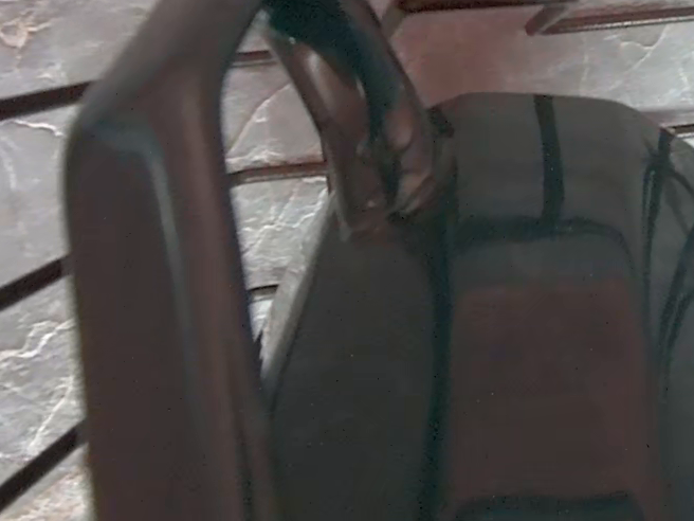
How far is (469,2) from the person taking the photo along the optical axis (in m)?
0.167

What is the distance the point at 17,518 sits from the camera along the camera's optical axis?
0.735 ft

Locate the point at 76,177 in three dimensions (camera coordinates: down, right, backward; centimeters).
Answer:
(-0.6, -1.8, -5.6)

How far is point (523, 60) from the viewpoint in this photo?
0.558ft

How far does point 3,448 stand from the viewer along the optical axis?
218 millimetres

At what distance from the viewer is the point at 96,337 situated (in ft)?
0.190

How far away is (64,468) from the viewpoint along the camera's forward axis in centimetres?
21.8

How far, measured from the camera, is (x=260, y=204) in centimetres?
19.0

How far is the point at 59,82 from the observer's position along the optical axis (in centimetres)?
18.6

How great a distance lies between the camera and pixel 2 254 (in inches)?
7.93
